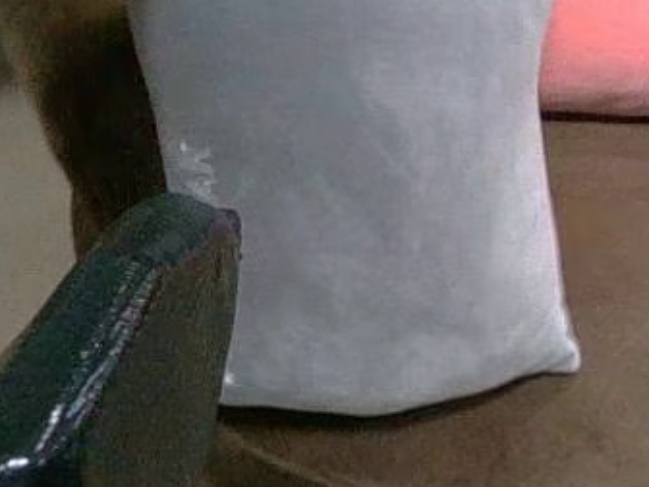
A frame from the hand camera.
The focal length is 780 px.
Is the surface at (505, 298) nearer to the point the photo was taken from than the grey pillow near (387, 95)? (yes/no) no
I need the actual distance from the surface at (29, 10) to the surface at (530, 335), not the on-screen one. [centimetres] Roughly 37.2 centimetres in a straight line.
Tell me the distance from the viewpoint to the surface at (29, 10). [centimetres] Maybe 51.6 centimetres.
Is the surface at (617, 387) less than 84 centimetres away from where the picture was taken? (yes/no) yes
